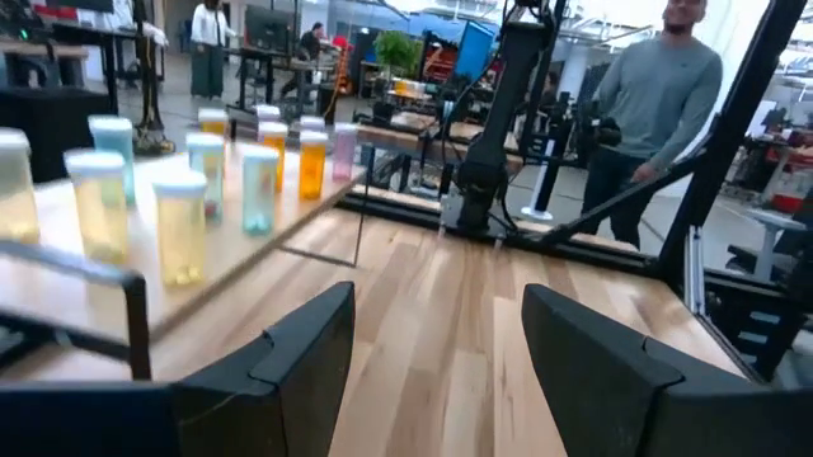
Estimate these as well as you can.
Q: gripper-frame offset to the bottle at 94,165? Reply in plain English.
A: Should be 17.8 cm left, 1.4 cm up and 11.9 cm forward.
